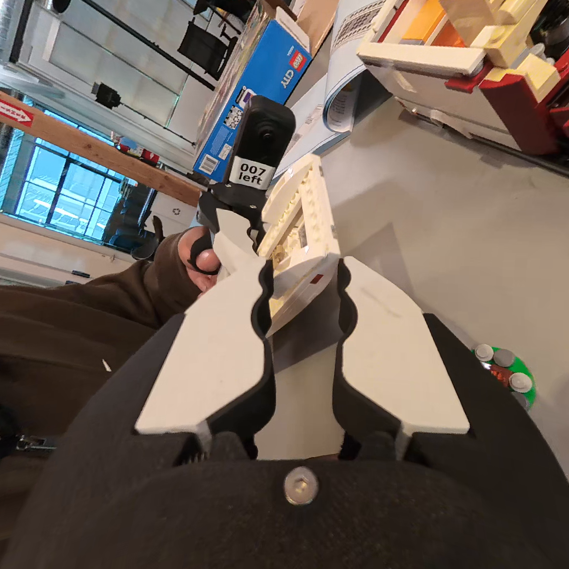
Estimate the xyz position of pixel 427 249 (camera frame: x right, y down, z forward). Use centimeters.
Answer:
(9.1, -2.2, 17.9)

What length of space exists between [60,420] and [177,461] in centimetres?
29.5

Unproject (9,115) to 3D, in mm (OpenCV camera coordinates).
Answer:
(-1989, -1239, 2349)

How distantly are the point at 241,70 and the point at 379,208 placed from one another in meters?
0.368

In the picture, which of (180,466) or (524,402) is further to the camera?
(524,402)

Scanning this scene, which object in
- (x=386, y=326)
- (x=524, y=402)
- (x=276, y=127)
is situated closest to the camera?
(x=386, y=326)

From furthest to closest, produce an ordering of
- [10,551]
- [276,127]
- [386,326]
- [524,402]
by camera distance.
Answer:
[276,127] → [524,402] → [386,326] → [10,551]

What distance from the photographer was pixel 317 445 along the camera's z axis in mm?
208

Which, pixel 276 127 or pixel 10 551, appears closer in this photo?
pixel 10 551

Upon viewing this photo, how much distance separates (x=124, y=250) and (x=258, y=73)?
177.62 inches

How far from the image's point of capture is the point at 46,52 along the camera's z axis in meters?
4.502

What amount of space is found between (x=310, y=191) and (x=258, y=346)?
0.094 m

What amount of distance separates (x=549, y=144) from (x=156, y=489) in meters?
0.183

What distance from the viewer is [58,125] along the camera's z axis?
2.471 metres

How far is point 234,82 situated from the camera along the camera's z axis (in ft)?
1.534

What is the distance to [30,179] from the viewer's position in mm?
4443

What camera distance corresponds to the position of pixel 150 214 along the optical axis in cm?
387.6

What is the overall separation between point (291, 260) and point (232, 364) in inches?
2.83

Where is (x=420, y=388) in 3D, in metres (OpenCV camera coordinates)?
(0.033, 0.025, 0.068)

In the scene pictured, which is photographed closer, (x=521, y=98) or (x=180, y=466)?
(x=180, y=466)

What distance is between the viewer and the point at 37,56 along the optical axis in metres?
4.473

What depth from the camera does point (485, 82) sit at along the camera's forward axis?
4.38 inches

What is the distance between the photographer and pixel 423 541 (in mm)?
43
